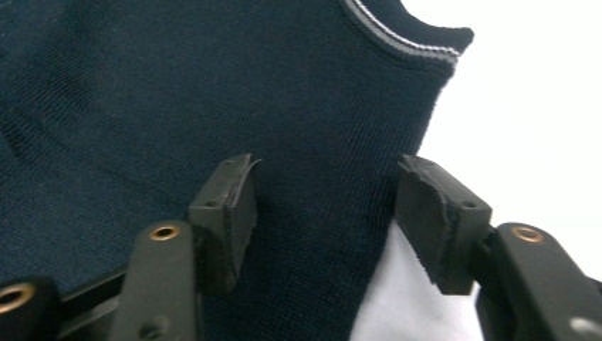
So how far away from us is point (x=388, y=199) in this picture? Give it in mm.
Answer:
106 mm.
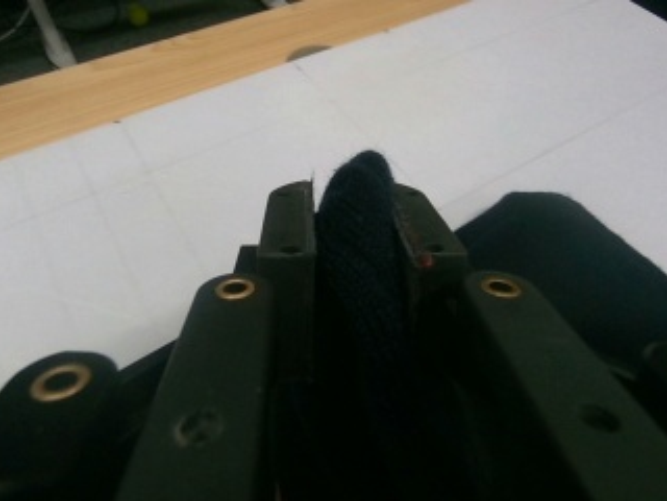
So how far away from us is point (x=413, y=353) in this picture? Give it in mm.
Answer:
87 mm.
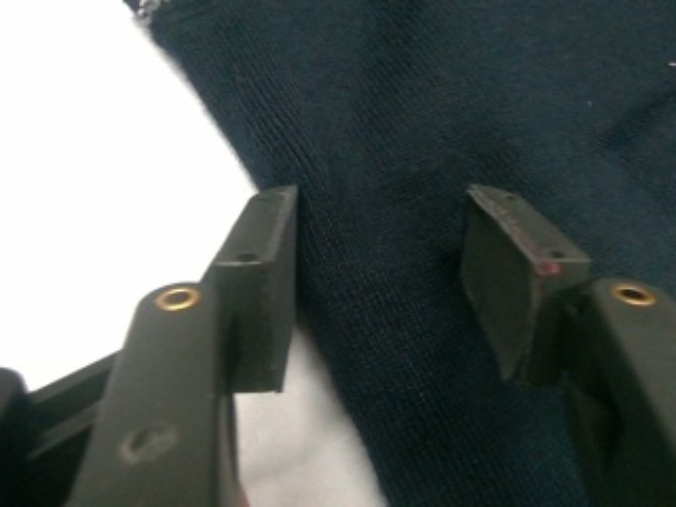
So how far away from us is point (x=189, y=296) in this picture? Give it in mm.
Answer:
74 mm.
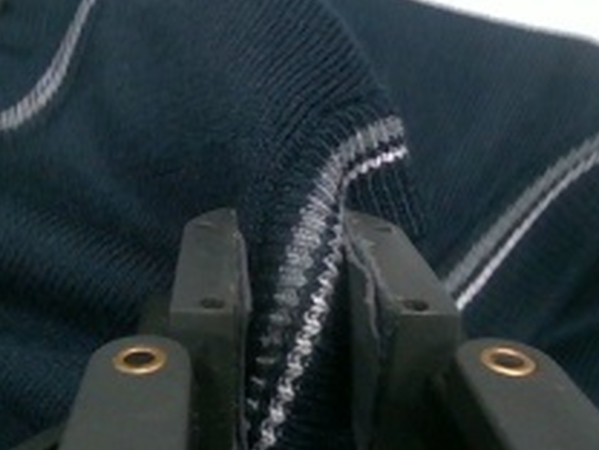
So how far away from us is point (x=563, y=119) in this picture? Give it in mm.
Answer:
130 mm.
